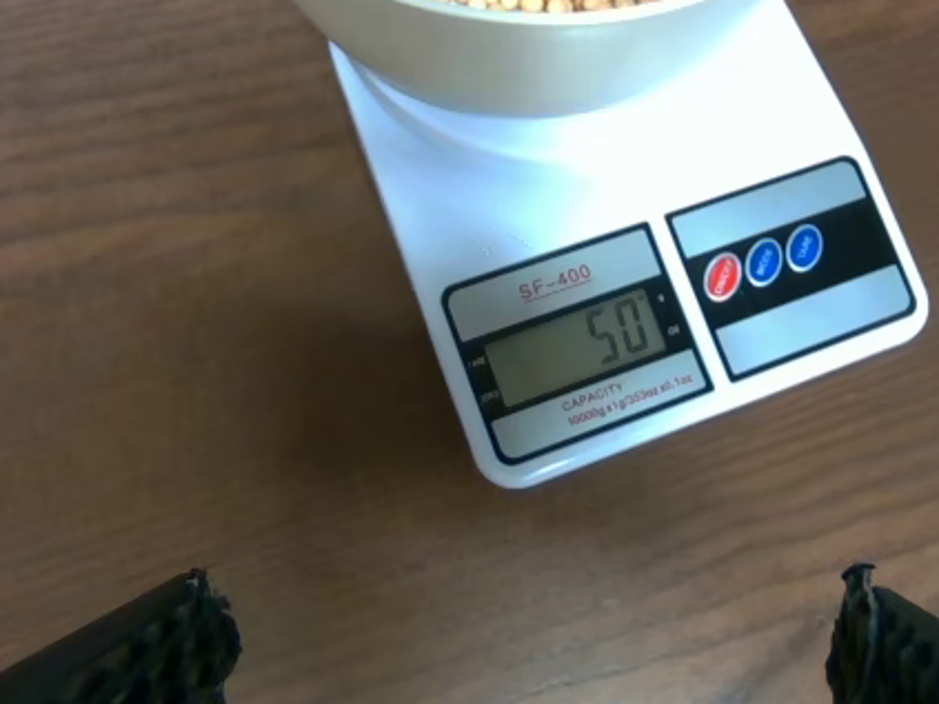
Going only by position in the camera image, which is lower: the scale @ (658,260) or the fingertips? The fingertips.
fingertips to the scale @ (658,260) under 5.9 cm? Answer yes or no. No.
